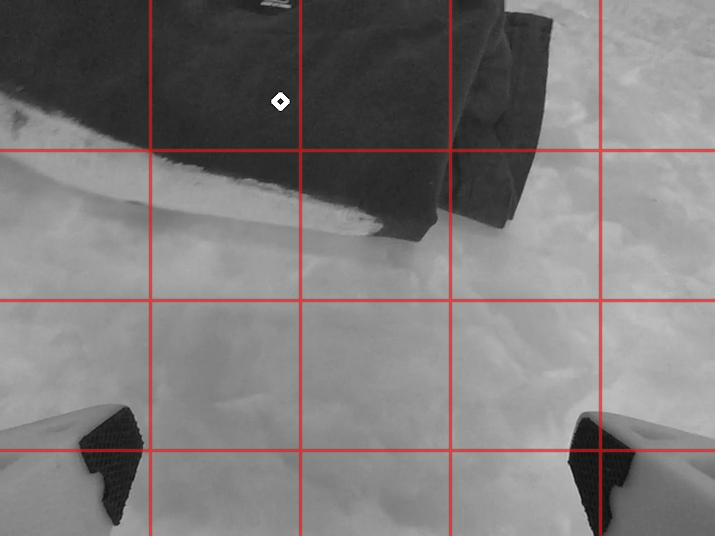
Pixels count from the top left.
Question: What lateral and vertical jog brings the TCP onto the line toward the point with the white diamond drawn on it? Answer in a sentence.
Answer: Shift it 3.3 centimeters to the left and 5.5 centimeters up.

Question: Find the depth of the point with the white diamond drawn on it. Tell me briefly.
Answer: 19.6 centimeters or so.

